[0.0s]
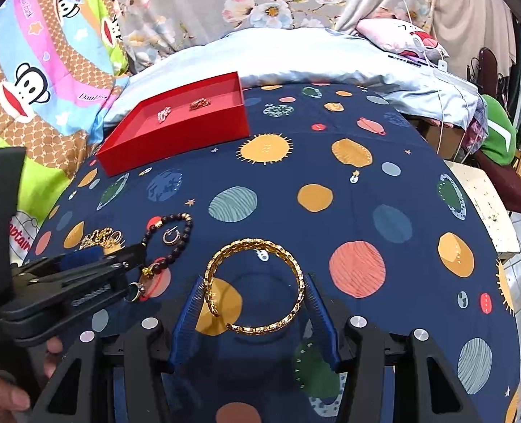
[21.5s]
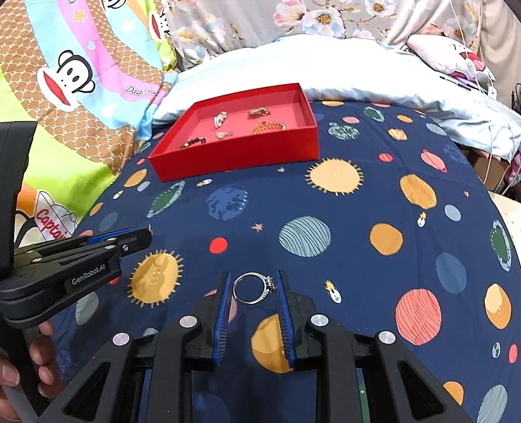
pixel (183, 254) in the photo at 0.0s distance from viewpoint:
189 millimetres
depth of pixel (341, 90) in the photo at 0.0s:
402 millimetres
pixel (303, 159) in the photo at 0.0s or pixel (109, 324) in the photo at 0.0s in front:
pixel (109, 324) in the photo at 0.0s
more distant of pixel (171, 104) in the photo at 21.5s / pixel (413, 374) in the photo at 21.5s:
pixel (171, 104) in the photo at 21.5s
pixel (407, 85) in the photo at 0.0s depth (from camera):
411 millimetres
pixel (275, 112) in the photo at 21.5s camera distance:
425 millimetres
